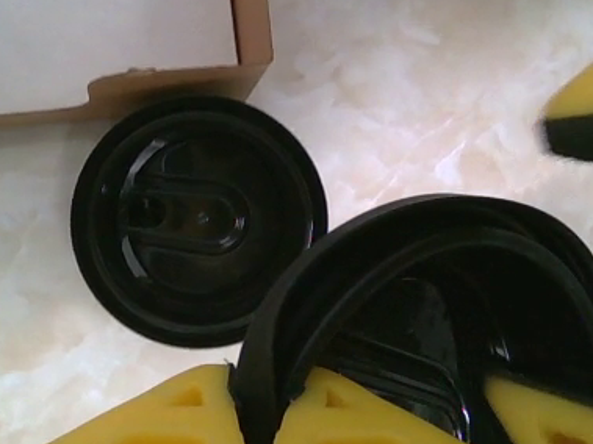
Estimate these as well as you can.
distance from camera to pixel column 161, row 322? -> 22 cm
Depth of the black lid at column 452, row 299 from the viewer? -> 12 cm
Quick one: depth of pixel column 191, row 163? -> 22 cm
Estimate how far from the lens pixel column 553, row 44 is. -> 31 cm
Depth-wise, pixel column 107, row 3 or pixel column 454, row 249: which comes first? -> Pixel column 454, row 249
